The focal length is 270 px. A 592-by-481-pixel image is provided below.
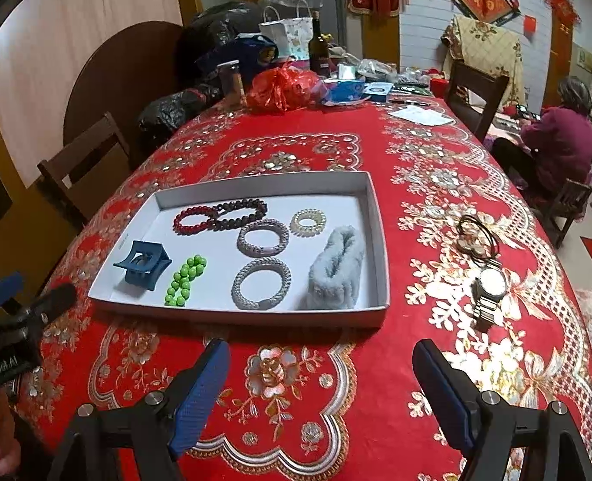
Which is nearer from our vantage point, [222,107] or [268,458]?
[268,458]

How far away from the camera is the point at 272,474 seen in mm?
138

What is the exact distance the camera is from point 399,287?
24.3 cm

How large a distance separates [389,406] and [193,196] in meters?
0.380

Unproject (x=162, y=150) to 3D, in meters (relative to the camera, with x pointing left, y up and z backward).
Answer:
(0.380, 0.263, -0.663)

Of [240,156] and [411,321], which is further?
[240,156]

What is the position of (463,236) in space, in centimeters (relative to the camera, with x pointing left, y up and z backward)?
(-19.6, 0.9, -27.2)

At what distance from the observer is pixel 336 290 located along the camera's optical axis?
196mm

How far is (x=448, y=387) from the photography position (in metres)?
0.069

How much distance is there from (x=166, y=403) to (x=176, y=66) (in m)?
1.670

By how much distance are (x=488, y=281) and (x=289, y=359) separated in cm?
20.7

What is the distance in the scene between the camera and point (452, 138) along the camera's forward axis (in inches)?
19.57

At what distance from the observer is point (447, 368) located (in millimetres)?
78

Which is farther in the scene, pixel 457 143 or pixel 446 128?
pixel 446 128

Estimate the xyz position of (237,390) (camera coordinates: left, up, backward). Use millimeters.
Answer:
(50, -122, -192)

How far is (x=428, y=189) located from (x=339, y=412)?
1.053 feet

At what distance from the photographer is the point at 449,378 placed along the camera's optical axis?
72mm

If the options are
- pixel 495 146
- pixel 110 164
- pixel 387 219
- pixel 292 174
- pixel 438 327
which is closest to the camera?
pixel 438 327

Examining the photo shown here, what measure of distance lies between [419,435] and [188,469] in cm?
18.5

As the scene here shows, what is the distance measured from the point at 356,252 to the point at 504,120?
7.340 feet

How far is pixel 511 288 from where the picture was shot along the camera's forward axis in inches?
8.49

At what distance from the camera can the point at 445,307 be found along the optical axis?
21.8 centimetres

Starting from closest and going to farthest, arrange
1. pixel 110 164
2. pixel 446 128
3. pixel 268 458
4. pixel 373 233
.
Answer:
pixel 268 458, pixel 373 233, pixel 446 128, pixel 110 164
